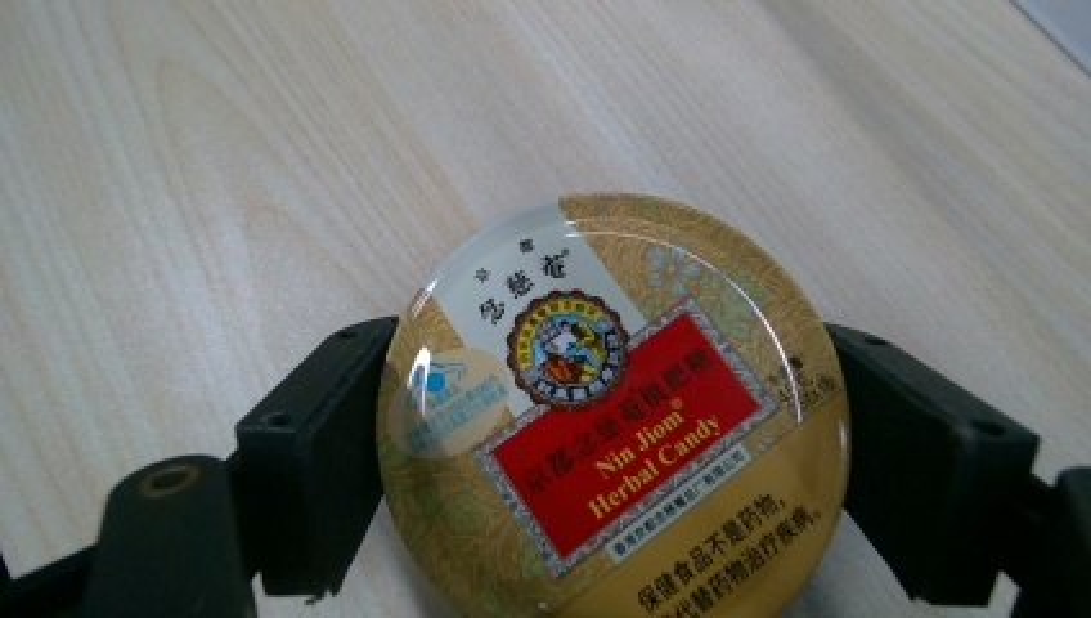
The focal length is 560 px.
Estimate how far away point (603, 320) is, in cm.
7.4
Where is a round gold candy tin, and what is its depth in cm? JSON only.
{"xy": [616, 408], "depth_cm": 7.1}
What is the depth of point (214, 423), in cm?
10.6
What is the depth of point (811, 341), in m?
0.073
